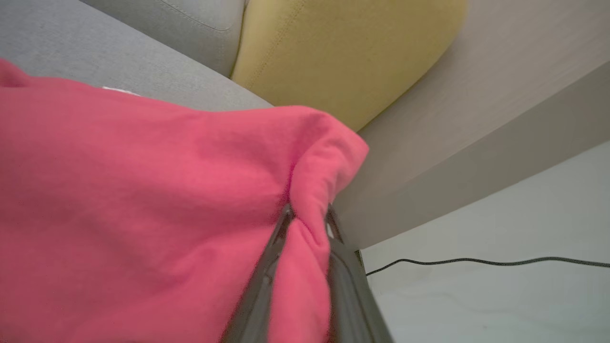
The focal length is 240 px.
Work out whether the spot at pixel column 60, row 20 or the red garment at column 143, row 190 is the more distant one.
spot at pixel column 60, row 20
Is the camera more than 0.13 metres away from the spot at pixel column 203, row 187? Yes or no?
no
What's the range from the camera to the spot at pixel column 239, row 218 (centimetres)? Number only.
9.2
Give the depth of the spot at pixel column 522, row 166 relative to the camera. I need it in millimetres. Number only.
457
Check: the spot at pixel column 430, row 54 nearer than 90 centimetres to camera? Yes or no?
yes
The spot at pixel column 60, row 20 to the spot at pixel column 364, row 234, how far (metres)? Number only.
0.678
